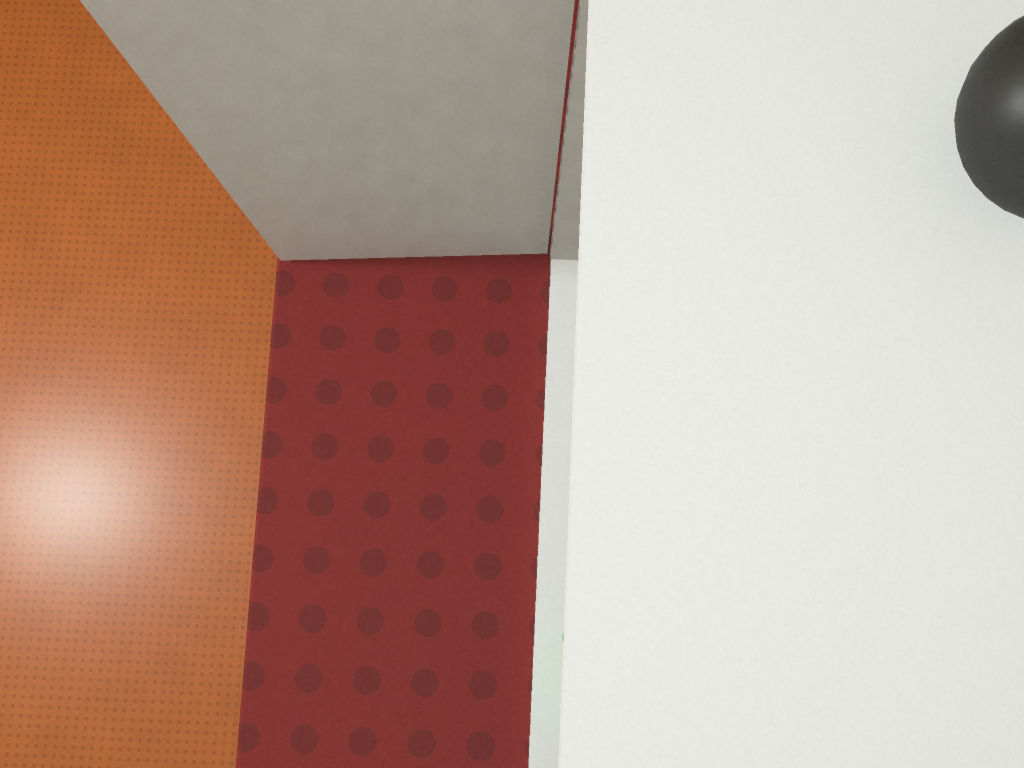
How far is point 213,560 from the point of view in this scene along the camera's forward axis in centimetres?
121.6

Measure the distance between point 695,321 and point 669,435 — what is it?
2.5 centimetres

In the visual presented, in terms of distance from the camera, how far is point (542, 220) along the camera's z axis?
0.435m

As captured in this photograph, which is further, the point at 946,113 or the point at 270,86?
the point at 270,86

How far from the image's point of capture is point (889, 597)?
19.6cm

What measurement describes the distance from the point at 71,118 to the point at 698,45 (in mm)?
1299

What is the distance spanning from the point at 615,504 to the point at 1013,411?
8.4 centimetres

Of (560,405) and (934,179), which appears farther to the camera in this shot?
(560,405)

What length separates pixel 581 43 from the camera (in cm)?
27.7

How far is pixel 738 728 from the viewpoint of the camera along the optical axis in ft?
0.628

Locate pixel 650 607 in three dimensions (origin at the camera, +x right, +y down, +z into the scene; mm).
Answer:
(27, 44, 196)

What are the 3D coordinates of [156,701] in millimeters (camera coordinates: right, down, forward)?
(-426, 381, 1187)

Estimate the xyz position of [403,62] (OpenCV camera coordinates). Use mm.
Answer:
(-32, -96, 295)

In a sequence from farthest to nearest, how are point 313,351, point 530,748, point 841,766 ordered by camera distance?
point 313,351 > point 530,748 > point 841,766

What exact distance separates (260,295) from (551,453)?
0.899m

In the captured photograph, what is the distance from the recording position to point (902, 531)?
0.650 feet

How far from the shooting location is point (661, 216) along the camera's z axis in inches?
8.27

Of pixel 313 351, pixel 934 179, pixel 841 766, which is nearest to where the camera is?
pixel 841 766

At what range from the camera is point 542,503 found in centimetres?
45.4

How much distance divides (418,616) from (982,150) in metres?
0.334

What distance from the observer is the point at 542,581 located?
1.468 feet

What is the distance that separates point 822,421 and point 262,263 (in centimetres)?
116.0
